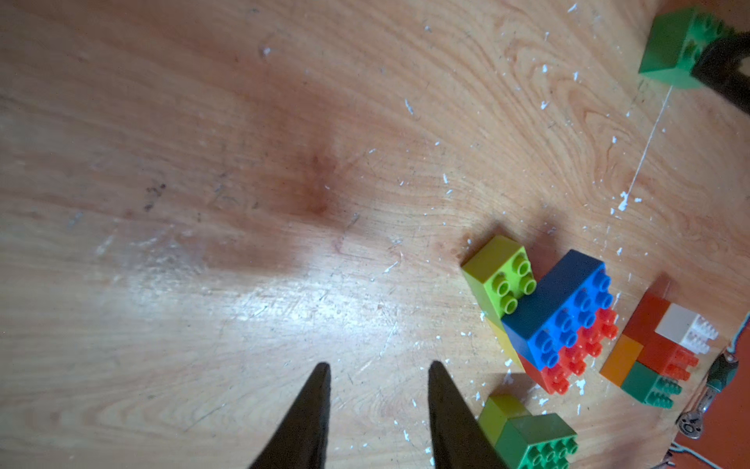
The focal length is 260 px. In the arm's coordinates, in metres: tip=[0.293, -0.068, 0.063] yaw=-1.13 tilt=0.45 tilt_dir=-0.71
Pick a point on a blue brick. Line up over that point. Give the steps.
Blue brick: pixel (558, 310)
Spot straight below the gripper: (341, 306)
Gap right in the picture ≈ 0.112 m
Gap up in the picture ≈ -0.008 m
Picture right, in the arm's axes = (cos(yaw), sin(yaw)) = (cos(-1.13), sin(-1.13)) = (0.427, -0.904)
Picture up, in the arm's axes = (-sin(yaw), cos(yaw)) = (0.904, 0.427)
Move = gap right * picture right + gap up * picture up = 0.112 * (0.427, -0.904) + (-0.008) * (0.904, 0.427) = (0.041, -0.105) m
Target = tip + move = (0.293, -0.068) + (0.041, -0.105) = (0.334, -0.173) m
Length of the move = sqrt(0.041^2 + (-0.105)^2) = 0.113 m
Lined up before moving (within 0.02 m)? 0.113 >= 0.02, so no
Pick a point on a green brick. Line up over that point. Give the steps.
Green brick: pixel (652, 388)
Spot straight below the gripper: (341, 306)
Gap right in the picture ≈ 0.289 m
Gap up in the picture ≈ -0.135 m
Picture right, in the arm's axes = (cos(yaw), sin(yaw)) = (cos(-1.13), sin(-1.13)) = (0.427, -0.904)
Picture up, in the arm's axes = (-sin(yaw), cos(yaw)) = (0.904, 0.427)
Move = gap right * picture right + gap up * picture up = 0.289 * (0.427, -0.904) + (-0.135) * (0.904, 0.427) = (0.001, -0.319) m
Target = tip + move = (0.293, -0.068) + (0.001, -0.319) = (0.294, -0.387) m
Length of the move = sqrt(0.001^2 + (-0.319)^2) = 0.319 m
Lined up before moving (within 0.02 m)? 0.319 >= 0.02, so no
